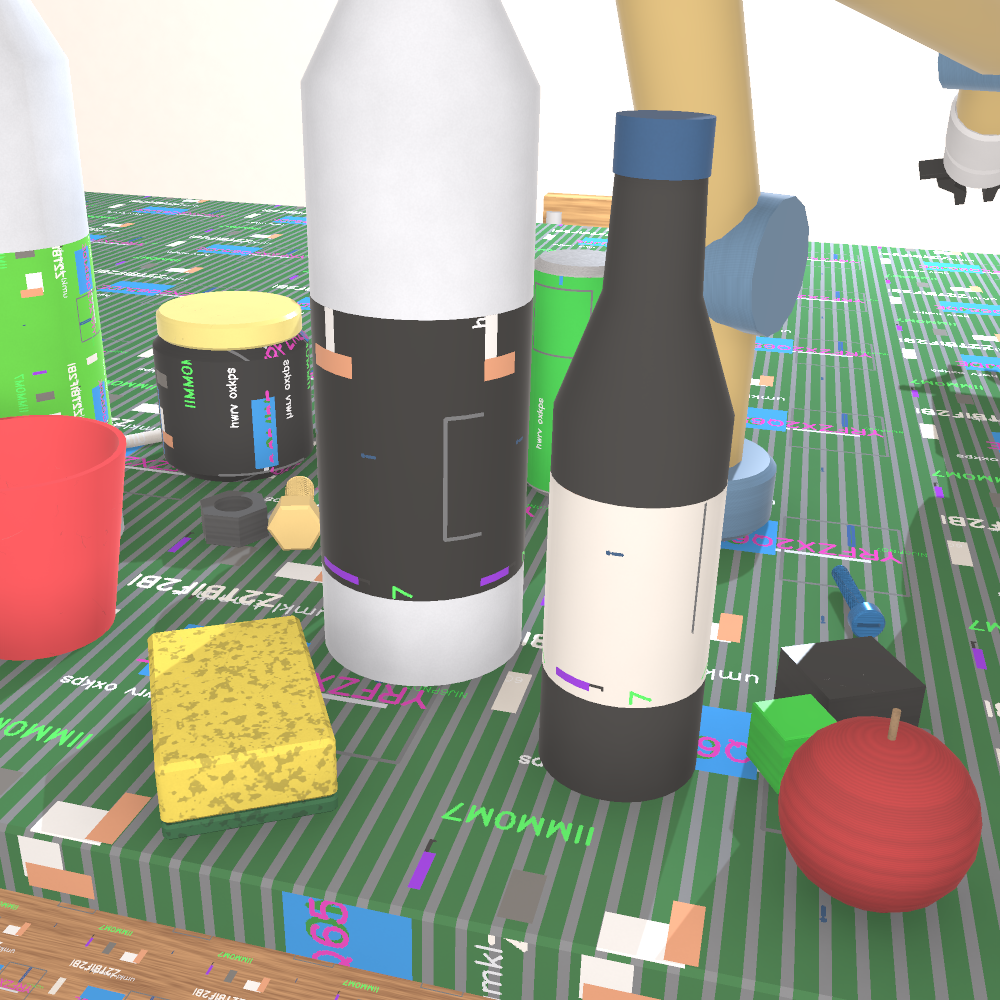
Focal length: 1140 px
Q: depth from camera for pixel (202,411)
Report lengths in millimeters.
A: 645
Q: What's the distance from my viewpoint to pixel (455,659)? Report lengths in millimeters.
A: 473
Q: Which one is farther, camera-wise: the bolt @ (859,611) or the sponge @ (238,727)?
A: bolt
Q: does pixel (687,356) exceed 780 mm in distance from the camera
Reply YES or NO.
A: NO
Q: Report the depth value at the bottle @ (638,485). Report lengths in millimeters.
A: 360
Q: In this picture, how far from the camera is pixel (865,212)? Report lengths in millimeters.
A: 3450
